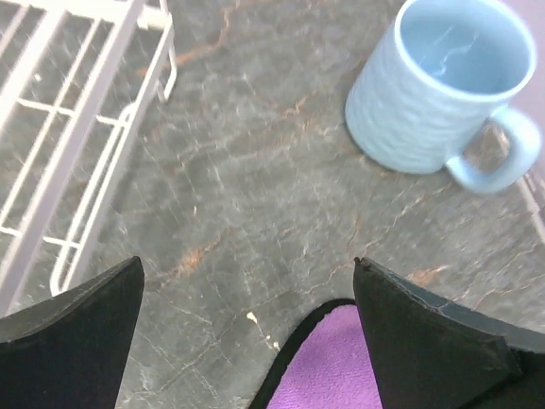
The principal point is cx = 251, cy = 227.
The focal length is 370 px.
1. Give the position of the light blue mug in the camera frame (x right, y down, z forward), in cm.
(15.4, -12.7, 28.7)
